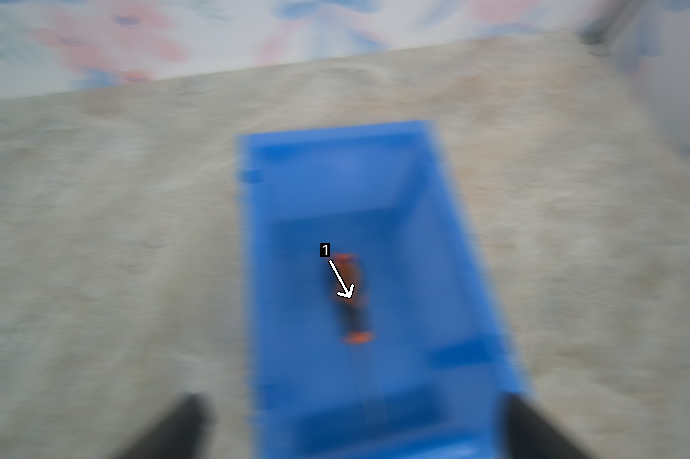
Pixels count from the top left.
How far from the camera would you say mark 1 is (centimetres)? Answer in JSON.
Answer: {"answer_cm": 28.4}
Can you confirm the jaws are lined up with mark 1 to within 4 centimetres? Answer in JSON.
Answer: {"answer": false}
